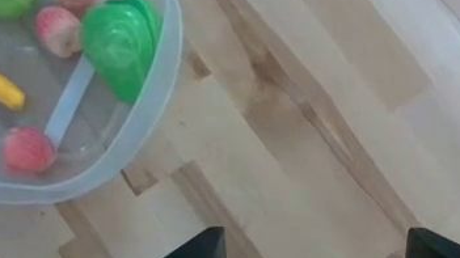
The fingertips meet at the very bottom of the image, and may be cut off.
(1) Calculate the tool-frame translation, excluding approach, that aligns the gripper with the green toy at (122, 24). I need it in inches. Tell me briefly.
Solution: Move the gripper 4.2 in left and 2.0 in up.
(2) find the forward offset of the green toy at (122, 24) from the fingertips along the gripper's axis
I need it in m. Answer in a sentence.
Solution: Along where the gripper points, the separation between its tips and the green toy at (122, 24) is 0.169 m.
